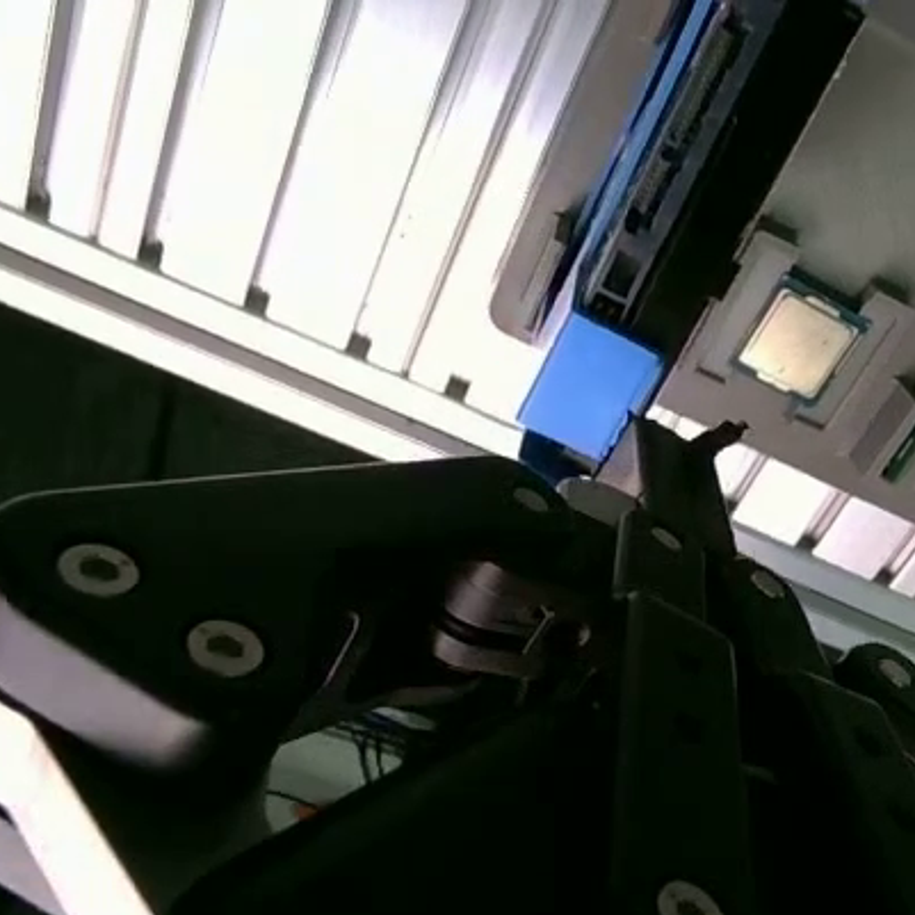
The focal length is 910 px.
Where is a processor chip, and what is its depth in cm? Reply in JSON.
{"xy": [802, 341], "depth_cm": 31.7}
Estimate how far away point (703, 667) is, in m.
0.094
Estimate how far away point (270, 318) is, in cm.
33.7
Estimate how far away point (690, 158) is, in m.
0.163
